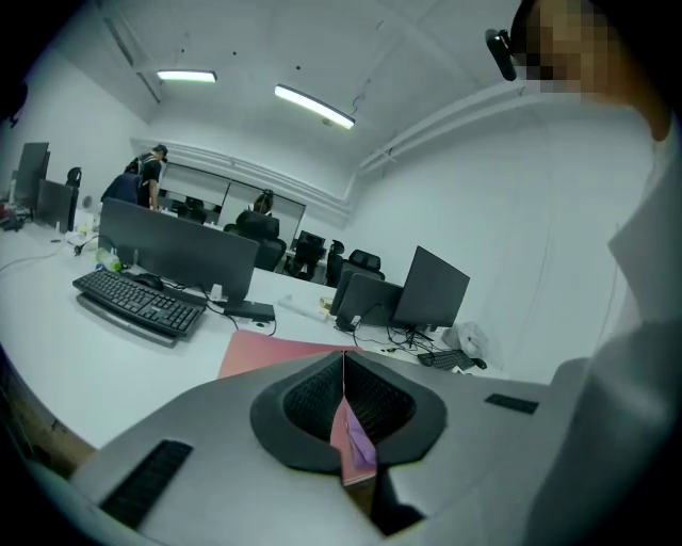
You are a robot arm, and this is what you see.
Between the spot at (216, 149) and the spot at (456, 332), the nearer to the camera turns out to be the spot at (456, 332).
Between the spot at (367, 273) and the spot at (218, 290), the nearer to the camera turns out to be the spot at (218, 290).
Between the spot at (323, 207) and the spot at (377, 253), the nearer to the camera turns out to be the spot at (377, 253).
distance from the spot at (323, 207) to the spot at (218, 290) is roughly 3.39 m
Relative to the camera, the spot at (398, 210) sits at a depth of 2.18 m.
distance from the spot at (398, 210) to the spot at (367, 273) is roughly 1.15 m
